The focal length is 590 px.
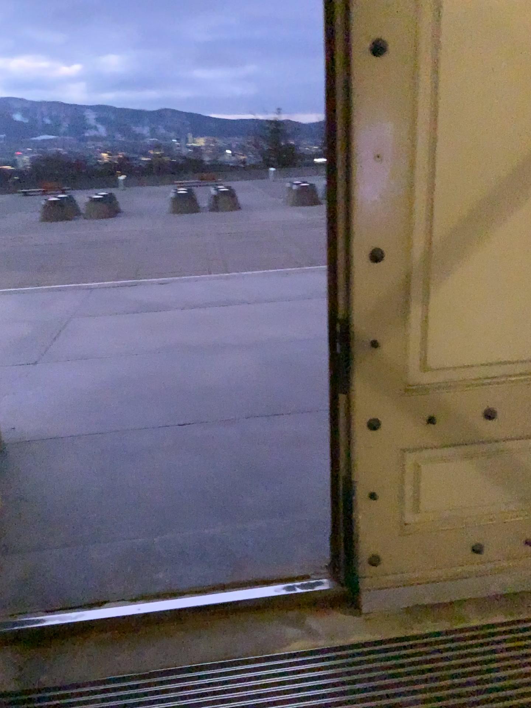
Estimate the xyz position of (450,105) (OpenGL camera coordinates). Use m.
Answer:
(0.49, 0.64, -1.55)

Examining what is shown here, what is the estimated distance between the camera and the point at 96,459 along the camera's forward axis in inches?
121

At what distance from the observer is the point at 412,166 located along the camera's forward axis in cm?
160

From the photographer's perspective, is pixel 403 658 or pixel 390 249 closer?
pixel 390 249

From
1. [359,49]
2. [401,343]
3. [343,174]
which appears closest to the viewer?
[359,49]

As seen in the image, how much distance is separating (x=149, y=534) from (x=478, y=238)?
5.59ft

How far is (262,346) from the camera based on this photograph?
465cm

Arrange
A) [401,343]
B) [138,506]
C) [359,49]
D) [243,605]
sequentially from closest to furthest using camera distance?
[359,49] < [401,343] < [243,605] < [138,506]

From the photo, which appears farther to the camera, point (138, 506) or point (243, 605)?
point (138, 506)

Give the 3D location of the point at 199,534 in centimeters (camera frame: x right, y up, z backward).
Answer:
(-27, -77, -240)

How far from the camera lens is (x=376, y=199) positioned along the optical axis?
1.59m

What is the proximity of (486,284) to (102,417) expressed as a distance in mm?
2549

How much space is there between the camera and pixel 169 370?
14.1ft

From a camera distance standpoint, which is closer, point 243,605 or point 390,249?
point 390,249

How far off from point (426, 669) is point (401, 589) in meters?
0.26

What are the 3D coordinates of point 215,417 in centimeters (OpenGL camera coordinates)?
(-29, -43, -349)

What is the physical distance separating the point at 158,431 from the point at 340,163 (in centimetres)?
216

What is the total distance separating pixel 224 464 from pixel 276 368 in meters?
1.34

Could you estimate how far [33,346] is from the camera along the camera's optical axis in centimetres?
493

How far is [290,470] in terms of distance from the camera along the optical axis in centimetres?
286

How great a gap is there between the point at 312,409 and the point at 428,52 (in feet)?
7.55

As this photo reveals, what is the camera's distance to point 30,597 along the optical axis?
209 centimetres

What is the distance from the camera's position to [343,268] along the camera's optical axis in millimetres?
1664
